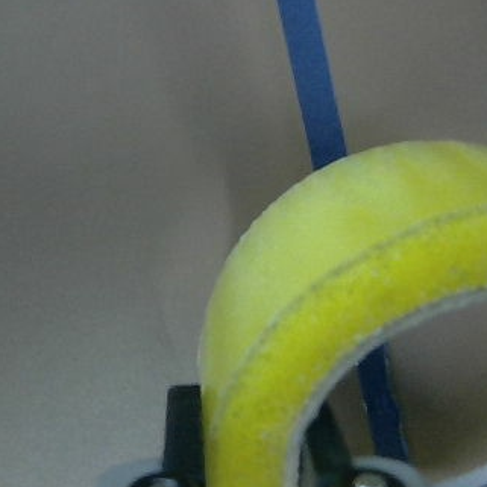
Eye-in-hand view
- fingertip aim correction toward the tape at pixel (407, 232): Right: 2.5cm; up: 5.2cm.
